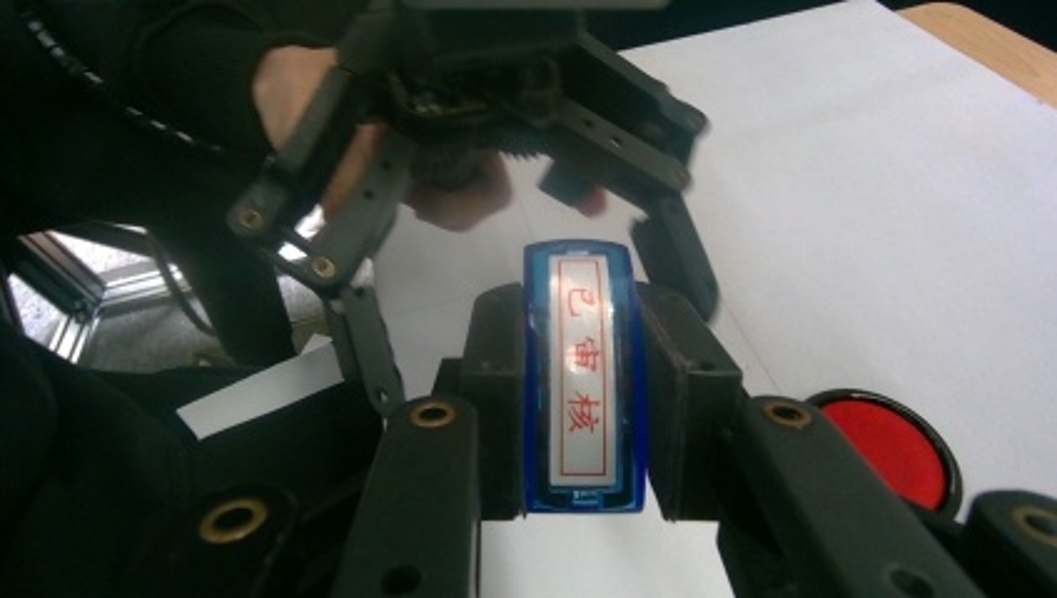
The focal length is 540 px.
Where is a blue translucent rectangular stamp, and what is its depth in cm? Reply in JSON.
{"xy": [584, 367], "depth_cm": 8.4}
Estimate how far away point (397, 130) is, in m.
0.158
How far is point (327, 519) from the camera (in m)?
0.065
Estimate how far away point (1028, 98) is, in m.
0.398
